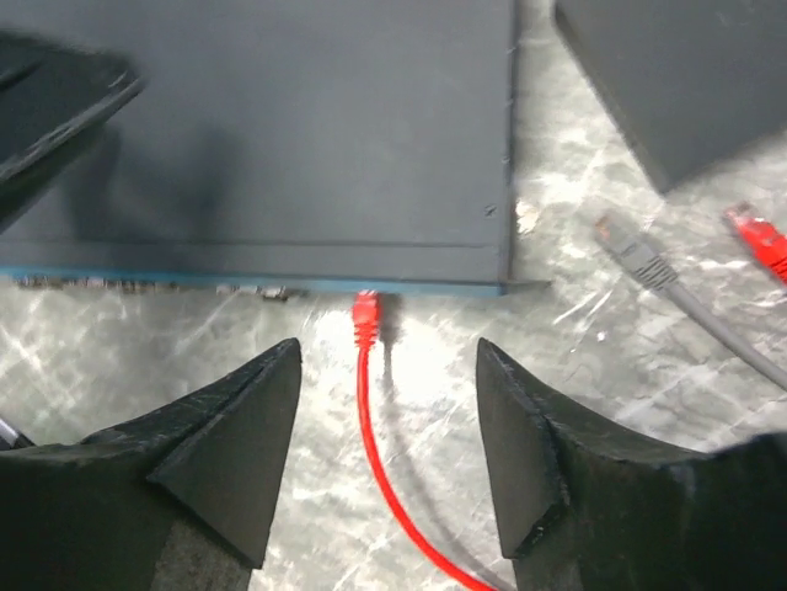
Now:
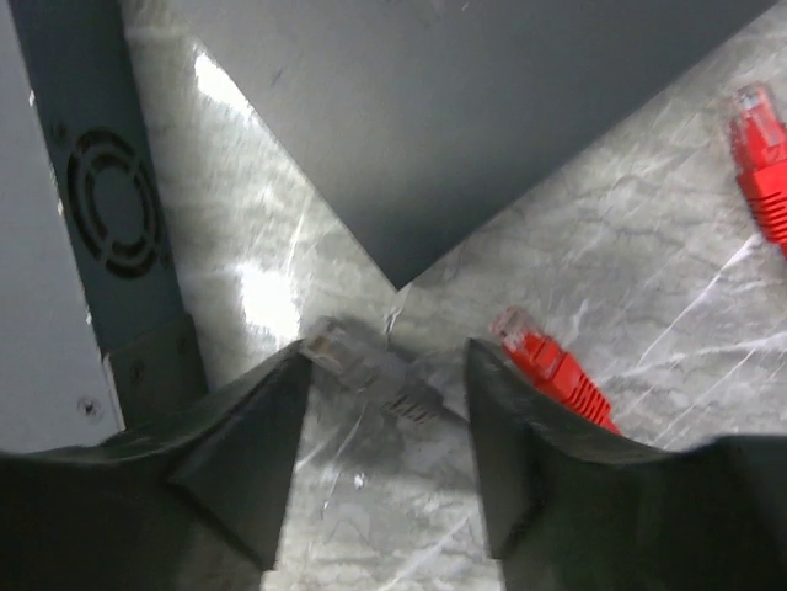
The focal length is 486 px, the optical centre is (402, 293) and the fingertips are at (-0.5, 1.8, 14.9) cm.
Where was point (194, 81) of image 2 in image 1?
[551, 69]
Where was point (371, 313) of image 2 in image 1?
[634, 217]
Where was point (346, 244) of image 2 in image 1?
[626, 171]
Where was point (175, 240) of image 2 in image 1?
[516, 157]
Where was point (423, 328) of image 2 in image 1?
[669, 232]
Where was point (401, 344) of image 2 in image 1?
[652, 240]
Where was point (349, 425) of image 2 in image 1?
[603, 293]
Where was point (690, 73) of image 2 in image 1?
out of view
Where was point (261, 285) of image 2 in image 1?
[564, 190]
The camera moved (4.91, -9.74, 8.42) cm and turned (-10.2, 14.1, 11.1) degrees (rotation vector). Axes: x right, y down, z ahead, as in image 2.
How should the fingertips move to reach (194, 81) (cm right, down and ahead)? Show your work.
Same point in image 1: (551, 69)
Lens distortion: small
Corrected for the turn = (551, 69) rotated by (10.2, -14.1, -11.1) degrees = (379, -51)
Parallax in x = 379 - 194 = 185 px
Pixels from centre = 379 - 402 = -23 px
Depth = (focal length * move right - pixels from centre * move ahead) / parallax = (486 * 4.91 - (-23) * 8.42) / 185 = (2386.26 - (-193.66)) / 185 = 2579.92 / 185 = 13.9 cm
Right of the camera = (x - centre x) * depth / focal length = (194 - 402) * 13.9 / 486 = -5.9 cm
Down from the camera = (y - centre y) * depth / focal length = (81 - 293) * 13.9 / 486 = -6.1 cm
Offset = (right, down, depth) - fingertips = (-5.9, -6.1, 13.9) - (-0.5, 1.8, 14.9) = (-5.4, -7.9, -1.0) cm
Would closing now pinch that exact spot? no
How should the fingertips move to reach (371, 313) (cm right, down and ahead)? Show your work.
Same point in image 1: (634, 217)
Lens distortion: small
Corrected for the turn = (634, 217) rotated by (10.2, -14.1, -11.1) degrees = (482, 103)
Parallax in y = 103 - 313 = -210 px
Pixels from centre = 103 - 293 = -190 px
Depth = (focal length * move down - pixels from centre * move ahead) / parallax = (486 * (-9.74) - (-190) * 8.42) / (-210) = (-4733.64 - (-1599.8)) / (-210) = -3133.84 / (-210) = 14.9 cm
Right of the camera = (x - centre x) * depth / focal length = (371 - 402) * 14.9 / 486 = -1.0 cm
Down from the camera = (y - centre y) * depth / focal length = (313 - 293) * 14.9 / 486 = 0.6 cm
Offset = (right, down, depth) - fingertips = (-1.0, 0.6, 14.9) - (-0.5, 1.8, 14.9) = (-0.5, -1.2, 0.0) cm
Would closing now pinch that exact spot? maybe
